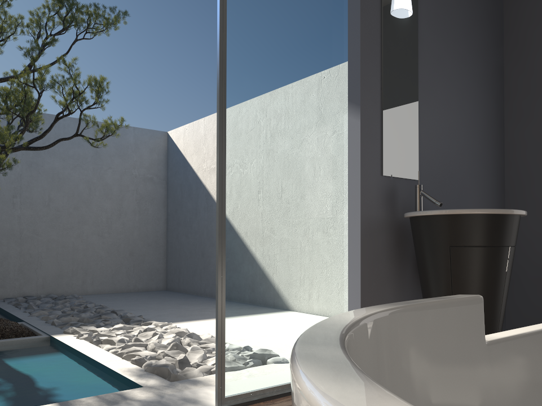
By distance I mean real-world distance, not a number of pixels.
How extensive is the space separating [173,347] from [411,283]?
1.75 metres

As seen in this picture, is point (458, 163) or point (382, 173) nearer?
point (382, 173)

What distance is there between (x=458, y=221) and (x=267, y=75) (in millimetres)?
1254

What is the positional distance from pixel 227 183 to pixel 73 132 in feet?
20.0

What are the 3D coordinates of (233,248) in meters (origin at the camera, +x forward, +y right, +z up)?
(2.48, -0.19, -0.23)

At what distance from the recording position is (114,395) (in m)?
2.56

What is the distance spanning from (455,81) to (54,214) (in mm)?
6132

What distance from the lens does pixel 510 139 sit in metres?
3.93

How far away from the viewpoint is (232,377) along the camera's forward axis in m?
2.43

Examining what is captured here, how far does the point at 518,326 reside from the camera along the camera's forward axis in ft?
12.4

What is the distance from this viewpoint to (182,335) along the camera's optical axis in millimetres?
4300

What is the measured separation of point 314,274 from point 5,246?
589cm

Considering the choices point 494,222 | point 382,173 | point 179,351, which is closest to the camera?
point 494,222

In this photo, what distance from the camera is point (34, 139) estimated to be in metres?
4.10

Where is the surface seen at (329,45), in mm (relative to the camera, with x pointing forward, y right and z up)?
(2990, 345, 921)

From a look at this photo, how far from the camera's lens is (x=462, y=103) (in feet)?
11.9

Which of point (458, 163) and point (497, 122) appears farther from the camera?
point (497, 122)

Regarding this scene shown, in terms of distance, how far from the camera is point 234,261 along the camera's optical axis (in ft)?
8.15

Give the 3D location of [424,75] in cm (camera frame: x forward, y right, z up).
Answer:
(336, 102, 84)

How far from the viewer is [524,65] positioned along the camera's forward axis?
389cm

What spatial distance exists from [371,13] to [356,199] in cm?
113

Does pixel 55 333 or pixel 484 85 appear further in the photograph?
pixel 55 333

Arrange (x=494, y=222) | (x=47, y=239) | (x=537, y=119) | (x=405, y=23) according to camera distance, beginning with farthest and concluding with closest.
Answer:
1. (x=47, y=239)
2. (x=537, y=119)
3. (x=405, y=23)
4. (x=494, y=222)
